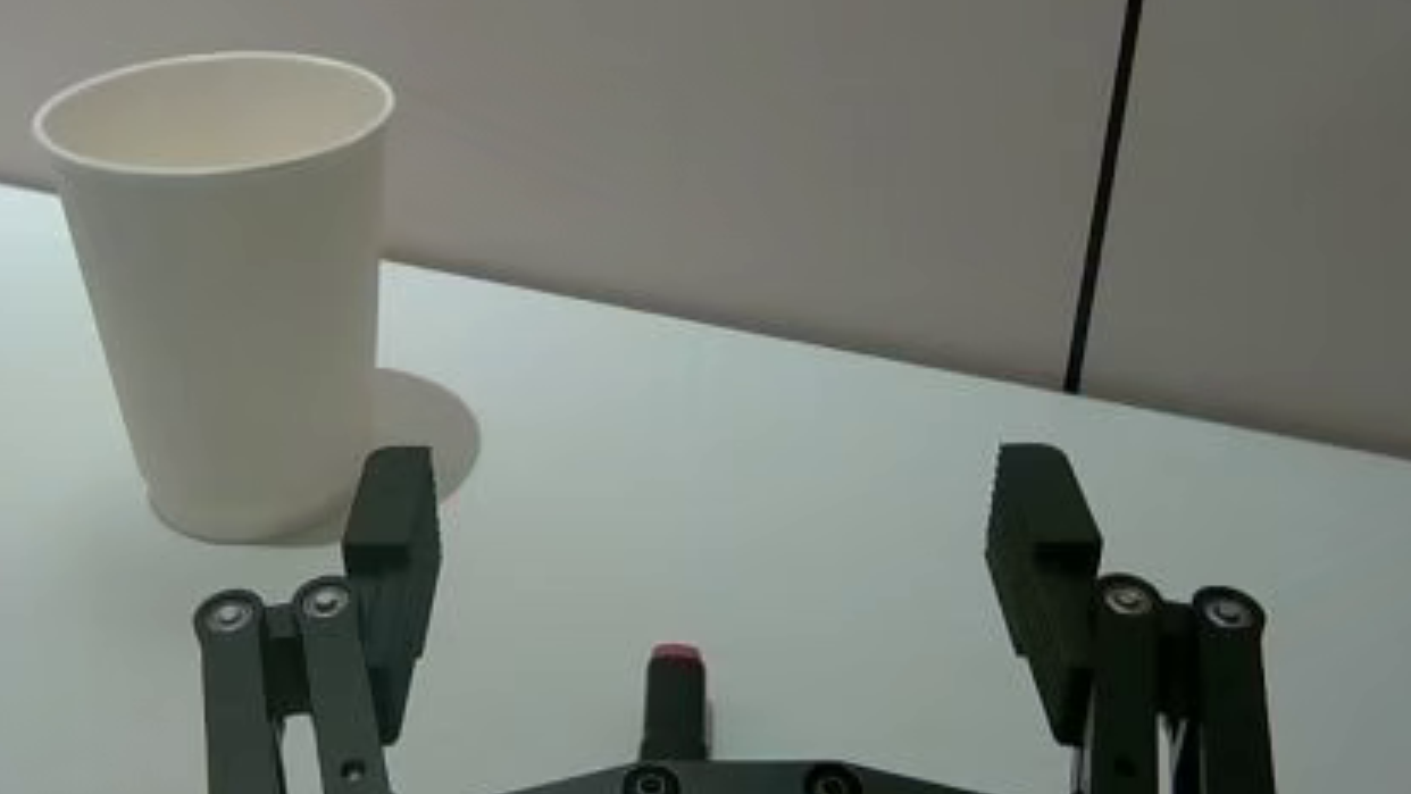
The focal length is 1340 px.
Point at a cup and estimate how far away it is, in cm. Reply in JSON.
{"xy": [219, 178], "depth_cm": 30.3}
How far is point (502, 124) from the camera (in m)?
0.481
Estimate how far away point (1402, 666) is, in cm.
32.6
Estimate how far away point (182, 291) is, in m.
0.319
